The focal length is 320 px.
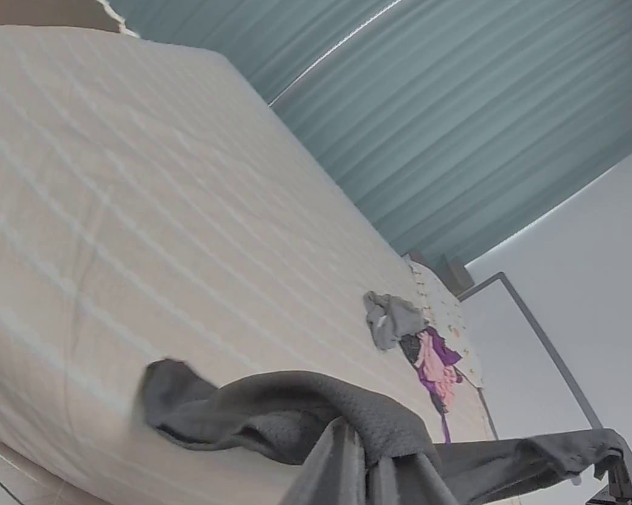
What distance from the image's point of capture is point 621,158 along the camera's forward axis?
155.8 centimetres

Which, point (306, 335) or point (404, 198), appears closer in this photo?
point (306, 335)

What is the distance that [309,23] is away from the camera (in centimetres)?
150.2

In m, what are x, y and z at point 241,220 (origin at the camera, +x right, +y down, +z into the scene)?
(-0.167, -0.071, 0.701)

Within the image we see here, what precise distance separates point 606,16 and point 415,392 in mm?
2430

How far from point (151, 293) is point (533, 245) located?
6.959 ft

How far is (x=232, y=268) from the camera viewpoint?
58.4 centimetres

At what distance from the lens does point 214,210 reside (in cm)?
64.3

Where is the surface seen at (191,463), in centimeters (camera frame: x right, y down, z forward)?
(-15.5, 24.5, 32.1)

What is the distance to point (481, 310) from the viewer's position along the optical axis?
1.713 metres

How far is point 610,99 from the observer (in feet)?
4.569

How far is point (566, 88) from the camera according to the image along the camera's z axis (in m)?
1.438

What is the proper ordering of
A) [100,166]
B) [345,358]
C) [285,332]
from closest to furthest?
[100,166], [285,332], [345,358]

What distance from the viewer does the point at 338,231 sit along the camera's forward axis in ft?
3.872

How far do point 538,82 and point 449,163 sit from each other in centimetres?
76.6

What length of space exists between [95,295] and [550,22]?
231.7 centimetres

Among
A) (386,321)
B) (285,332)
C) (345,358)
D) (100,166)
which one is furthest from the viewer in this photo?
(386,321)

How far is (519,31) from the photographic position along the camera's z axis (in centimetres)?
134.0

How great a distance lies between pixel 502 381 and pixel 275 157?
4.737 feet

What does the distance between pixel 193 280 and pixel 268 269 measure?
0.204 m

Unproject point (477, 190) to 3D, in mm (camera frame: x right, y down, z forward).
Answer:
(1039, -415, 1862)

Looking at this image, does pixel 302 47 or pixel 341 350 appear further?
pixel 302 47

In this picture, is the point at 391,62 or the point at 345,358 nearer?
the point at 345,358
